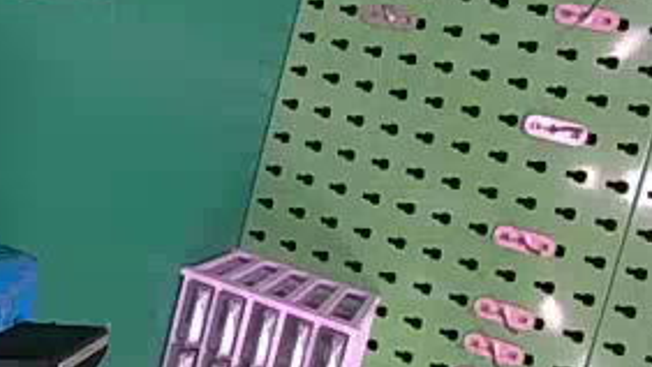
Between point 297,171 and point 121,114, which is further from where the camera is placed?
point 297,171

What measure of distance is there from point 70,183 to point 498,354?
553 mm

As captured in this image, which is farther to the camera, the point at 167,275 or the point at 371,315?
the point at 371,315

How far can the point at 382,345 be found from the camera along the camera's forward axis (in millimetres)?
704

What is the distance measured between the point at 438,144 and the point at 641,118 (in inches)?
9.91

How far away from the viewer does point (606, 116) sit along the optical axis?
614mm

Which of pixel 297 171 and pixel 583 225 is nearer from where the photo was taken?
pixel 583 225

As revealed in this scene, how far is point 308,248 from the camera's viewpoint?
0.722 m

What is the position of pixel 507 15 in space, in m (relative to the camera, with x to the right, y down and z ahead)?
(0.240, -0.223, 0.638)

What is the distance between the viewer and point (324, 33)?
704mm

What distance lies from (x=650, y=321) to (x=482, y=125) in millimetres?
319

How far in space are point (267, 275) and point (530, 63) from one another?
1.455ft

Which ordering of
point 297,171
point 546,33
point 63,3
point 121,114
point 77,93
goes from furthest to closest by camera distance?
1. point 297,171
2. point 546,33
3. point 121,114
4. point 77,93
5. point 63,3

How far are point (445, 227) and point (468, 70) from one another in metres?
0.213

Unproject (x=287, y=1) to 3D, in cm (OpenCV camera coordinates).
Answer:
(-5.2, -24.9, 66.8)

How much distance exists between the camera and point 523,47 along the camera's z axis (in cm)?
66.2

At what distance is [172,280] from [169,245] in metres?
0.051

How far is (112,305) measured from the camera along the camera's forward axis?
49.0cm

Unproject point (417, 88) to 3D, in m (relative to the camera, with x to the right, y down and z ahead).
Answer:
(0.125, -0.130, 0.674)

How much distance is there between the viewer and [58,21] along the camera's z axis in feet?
1.101

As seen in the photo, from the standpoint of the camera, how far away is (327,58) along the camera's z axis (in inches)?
27.74

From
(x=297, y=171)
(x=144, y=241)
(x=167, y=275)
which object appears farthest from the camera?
(x=297, y=171)

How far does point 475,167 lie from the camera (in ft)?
2.161
